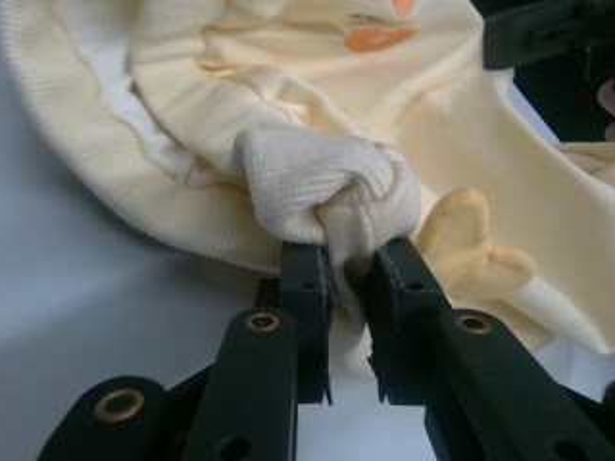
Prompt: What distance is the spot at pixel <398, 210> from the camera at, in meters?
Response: about 0.093 m

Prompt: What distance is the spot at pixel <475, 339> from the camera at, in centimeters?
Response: about 6.5 cm

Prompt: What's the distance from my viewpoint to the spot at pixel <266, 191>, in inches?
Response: about 3.5 in

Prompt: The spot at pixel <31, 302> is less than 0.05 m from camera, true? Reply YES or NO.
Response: NO

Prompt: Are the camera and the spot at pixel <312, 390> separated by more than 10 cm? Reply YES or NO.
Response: NO

